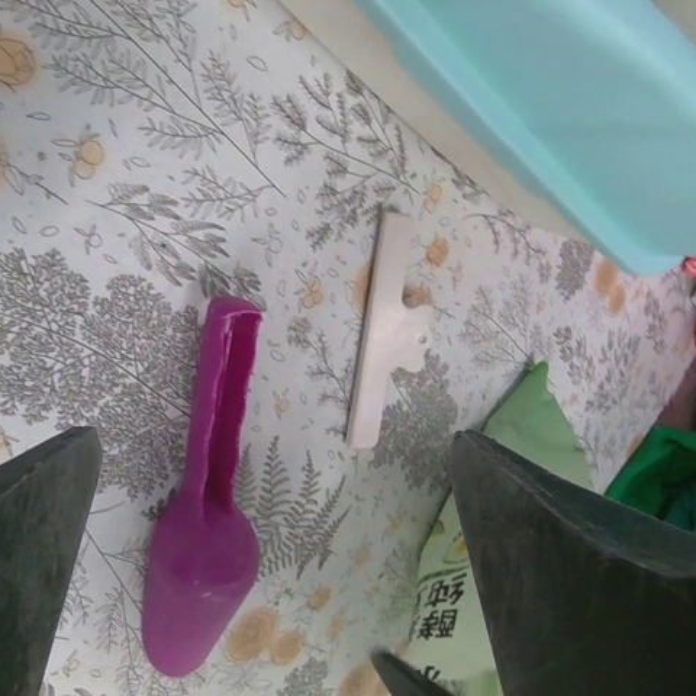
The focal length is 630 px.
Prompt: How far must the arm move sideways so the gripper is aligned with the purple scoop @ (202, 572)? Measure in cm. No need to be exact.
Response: Left: 4 cm.

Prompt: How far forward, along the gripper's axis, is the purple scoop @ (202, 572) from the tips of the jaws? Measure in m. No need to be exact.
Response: 0.03 m.

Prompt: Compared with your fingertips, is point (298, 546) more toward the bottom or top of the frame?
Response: Bottom.

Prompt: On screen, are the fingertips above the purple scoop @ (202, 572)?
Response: Yes.

